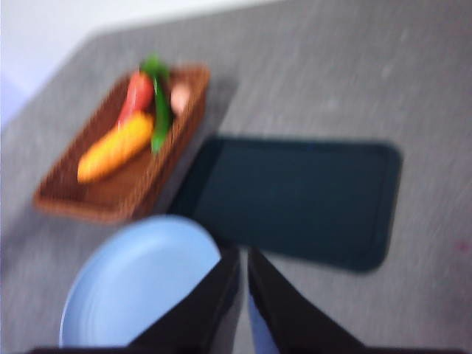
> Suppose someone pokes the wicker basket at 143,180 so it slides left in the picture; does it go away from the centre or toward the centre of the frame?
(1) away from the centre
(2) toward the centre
(1)
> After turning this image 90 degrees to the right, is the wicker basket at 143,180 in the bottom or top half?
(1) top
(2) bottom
(1)
